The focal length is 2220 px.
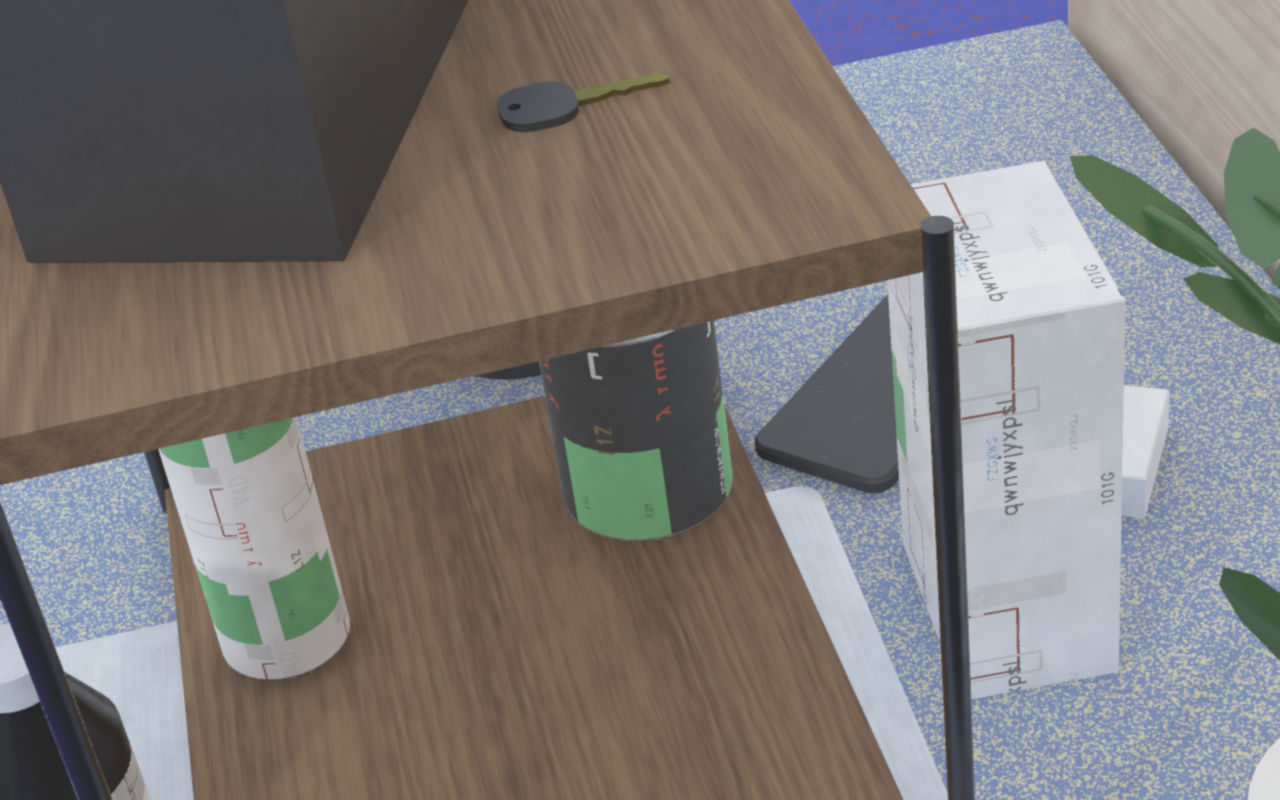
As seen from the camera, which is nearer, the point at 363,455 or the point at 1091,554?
the point at 1091,554

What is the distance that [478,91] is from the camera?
2.189 feet

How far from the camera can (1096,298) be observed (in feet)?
2.49

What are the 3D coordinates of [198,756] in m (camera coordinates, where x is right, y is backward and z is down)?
(-0.173, -0.867, 0.139)

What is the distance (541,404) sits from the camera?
1.02 m

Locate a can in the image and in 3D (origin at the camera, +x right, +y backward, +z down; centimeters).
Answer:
[260, 549], at (-14.6, -85.0, 5.7)

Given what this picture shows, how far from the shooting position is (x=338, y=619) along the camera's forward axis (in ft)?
2.94

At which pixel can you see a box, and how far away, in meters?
[1021,430], 0.785 meters

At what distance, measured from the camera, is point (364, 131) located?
61.4cm

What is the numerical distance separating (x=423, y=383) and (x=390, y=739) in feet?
1.06

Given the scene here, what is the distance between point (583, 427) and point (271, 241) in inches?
12.57

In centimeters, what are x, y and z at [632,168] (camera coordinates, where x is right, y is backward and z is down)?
(-0.2, -62.1, -6.5)

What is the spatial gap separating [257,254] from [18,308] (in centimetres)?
6.6

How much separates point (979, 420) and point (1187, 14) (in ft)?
1.38

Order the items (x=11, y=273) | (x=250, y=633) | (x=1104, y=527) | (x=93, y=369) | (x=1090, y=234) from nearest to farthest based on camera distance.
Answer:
(x=93, y=369) → (x=11, y=273) → (x=1104, y=527) → (x=250, y=633) → (x=1090, y=234)

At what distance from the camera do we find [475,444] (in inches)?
39.61

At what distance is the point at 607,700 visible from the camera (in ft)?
2.84

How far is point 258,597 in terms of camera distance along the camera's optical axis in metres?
0.86
